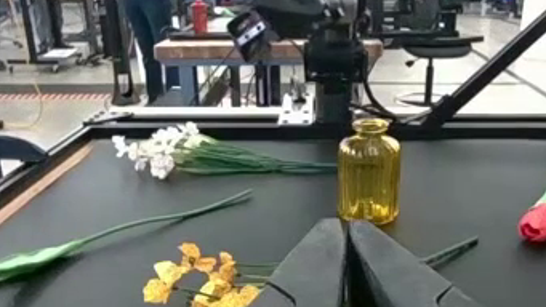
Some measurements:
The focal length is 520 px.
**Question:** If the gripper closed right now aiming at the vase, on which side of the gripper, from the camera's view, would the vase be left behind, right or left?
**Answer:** right

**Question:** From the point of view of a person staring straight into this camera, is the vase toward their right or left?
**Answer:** left

